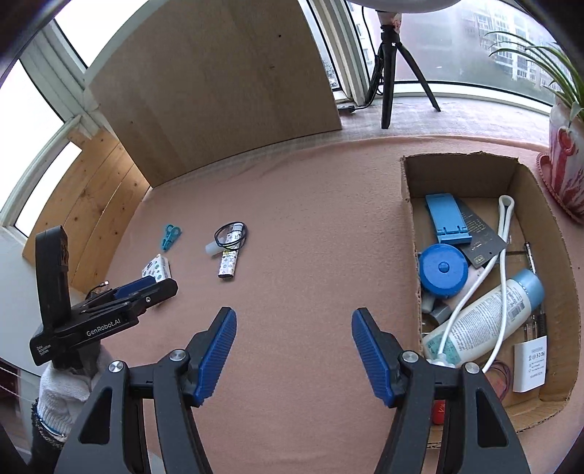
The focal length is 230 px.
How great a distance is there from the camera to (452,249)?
16.4 cm

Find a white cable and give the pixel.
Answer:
(504, 233)

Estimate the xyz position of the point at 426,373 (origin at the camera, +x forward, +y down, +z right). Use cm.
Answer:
(6.2, 4.3, 4.7)

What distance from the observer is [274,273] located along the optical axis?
0.871 feet

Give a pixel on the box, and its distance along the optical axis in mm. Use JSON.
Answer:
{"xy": [409, 219], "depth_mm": 172}

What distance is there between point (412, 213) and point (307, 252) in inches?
5.22

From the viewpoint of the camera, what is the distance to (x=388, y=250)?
227 millimetres

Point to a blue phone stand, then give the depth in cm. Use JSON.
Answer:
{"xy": [447, 219], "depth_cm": 19.4}

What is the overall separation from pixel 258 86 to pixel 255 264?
1.032 ft

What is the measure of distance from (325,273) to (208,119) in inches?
15.37

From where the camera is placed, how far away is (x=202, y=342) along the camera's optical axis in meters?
0.08

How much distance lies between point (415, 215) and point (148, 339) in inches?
16.45

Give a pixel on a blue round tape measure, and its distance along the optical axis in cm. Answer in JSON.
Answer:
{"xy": [442, 270], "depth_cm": 16.1}

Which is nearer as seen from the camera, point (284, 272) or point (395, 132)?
point (284, 272)

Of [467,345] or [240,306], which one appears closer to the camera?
[467,345]

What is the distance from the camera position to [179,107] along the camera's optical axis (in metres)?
0.36

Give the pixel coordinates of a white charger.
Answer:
(531,363)

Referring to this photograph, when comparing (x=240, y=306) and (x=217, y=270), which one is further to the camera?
(x=217, y=270)

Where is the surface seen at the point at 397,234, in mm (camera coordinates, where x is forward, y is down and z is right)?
(232, -21, 116)

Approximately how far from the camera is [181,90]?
12.86 inches

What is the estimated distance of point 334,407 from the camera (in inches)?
6.72

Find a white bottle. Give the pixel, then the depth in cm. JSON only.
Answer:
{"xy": [482, 317], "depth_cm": 13.0}

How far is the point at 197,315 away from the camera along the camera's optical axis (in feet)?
0.91
